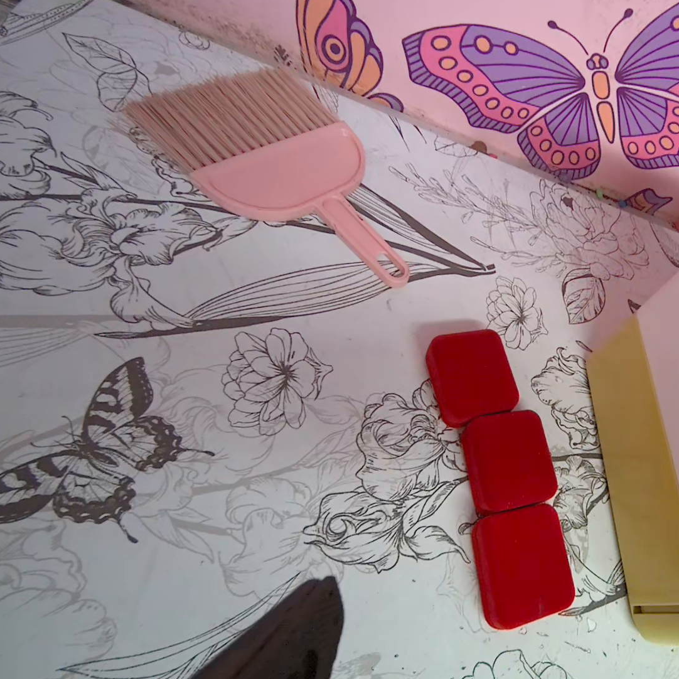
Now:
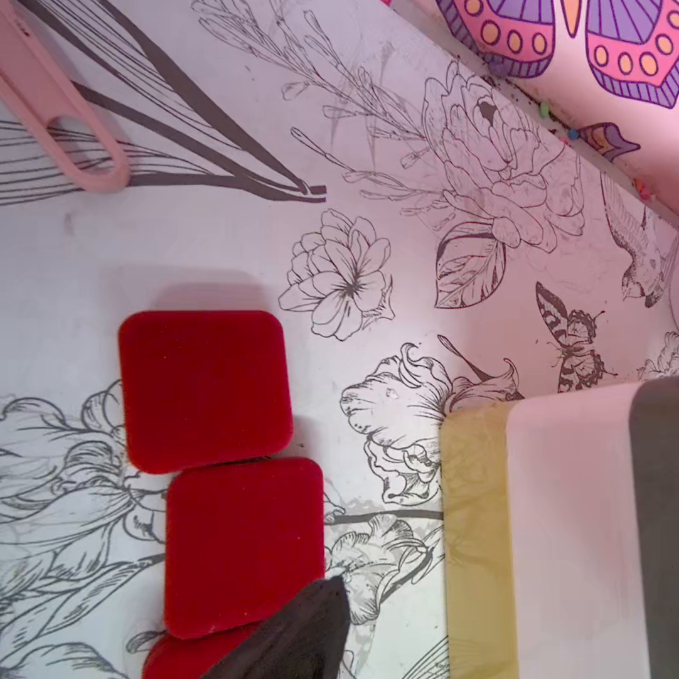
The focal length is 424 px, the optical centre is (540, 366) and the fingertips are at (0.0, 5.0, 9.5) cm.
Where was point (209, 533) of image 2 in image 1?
[492, 451]
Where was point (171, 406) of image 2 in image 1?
[459, 383]
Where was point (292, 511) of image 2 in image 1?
[531, 438]
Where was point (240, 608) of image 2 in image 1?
[519, 493]
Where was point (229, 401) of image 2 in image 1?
[485, 379]
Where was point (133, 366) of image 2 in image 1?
[437, 365]
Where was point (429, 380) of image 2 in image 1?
[578, 369]
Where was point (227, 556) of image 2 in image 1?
[504, 465]
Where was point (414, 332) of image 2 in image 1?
[561, 340]
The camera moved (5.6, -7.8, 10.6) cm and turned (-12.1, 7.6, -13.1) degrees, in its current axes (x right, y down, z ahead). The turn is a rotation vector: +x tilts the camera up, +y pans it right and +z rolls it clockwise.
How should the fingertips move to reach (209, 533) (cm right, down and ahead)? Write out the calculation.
Same point in image 1: (492, 451)
Lens distortion: small
Without the rotation = (492, 451) rotated by (12.1, -7.6, 13.1) degrees = (427, 342)
Parallax in x = 427 - 209 = 218 px
Pixels from centre = 427 - 540 = -113 px
Depth = (focal length · move right - pixels from centre · move ahead) / parallax = (424 · 5.6 - (-113) · 10.6) / 218 = (2374.4 - (-1197.8)) / 218 = 3572.2 / 218 = 16.4 cm
Right of the camera ≈ -12.8 cm
Down from the camera ≈ 6.0 cm
From the fingertips = (right, down, depth) - fingertips = (-12.8, 6.0, 16.4) - (0.0, 5.0, 9.5) = (-12.8, 1.0, 6.9) cm
Between the fingers? no
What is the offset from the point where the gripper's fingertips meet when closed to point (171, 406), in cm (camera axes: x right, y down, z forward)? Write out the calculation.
Same point in image 1: (459, 383)
Lens distortion: small
Without the rotation = (459, 383) rotated by (12.1, -7.6, 13.1) degrees = (406, 266)
Parallax in x = 406 - 171 = 235 px
Pixels from centre = 406 - 540 = -134 px
Depth = (focal length · move right - pixels from centre · move ahead) / parallax = (424 · 5.6 - (-134) · 10.6) / 235 = (2374.4 - (-1420.4)) / 235 = 3794.8 / 235 = 16.1 cm
Right of the camera = (x - centre x) · depth / focal length = (171 - 540) · 16.1 / 424 = -14.0 cm
Down from the camera = (y - centre y) · depth / focal length = (406 - 366) · 16.1 / 424 = 1.5 cm
From the fingertips = (right, down, depth) - fingertips = (-14.0, 1.5, 16.1) - (0.0, 5.0, 9.5) = (-14.0, -3.5, 6.6) cm
Between the fingers? no
